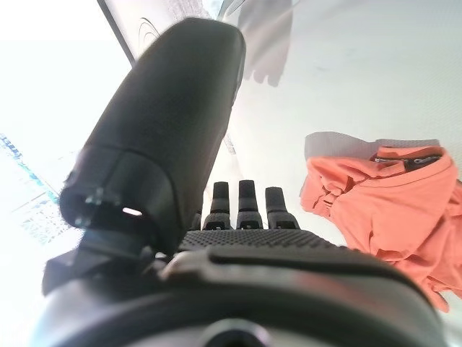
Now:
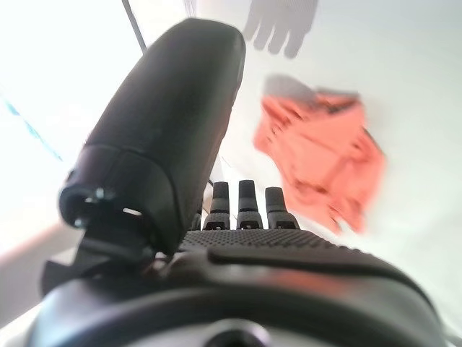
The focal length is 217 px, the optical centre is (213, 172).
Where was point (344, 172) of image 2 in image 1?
[443, 233]
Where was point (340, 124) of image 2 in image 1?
[426, 179]
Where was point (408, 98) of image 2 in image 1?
out of view
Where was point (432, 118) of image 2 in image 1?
out of view
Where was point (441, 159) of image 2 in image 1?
out of view
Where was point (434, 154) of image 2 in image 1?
out of view
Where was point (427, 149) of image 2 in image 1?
out of view
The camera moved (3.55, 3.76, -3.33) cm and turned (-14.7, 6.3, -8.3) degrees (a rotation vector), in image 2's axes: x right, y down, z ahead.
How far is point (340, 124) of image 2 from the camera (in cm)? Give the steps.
Match in image 1: (426, 179)
Lens distortion: small
Without the rotation = (426, 179) rotated by (14.7, -6.3, 8.3) degrees = (386, 152)
Disparity in x = 386 - 340 = 46 px
Pixels from centre = 386 - 213 = 173 px
Depth = (focal length × move right - pixels from centre × move ahead) / disparity = (217 × 3.55 - 173 × (-3.33)) / 46 = (770.35 - (-576.09)) / 46 = 1346.44 / 46 = 29.3 cm
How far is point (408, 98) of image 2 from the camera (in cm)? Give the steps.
Match in image 1: out of view, so can't triangulate
Depth ≈ 26.4 cm
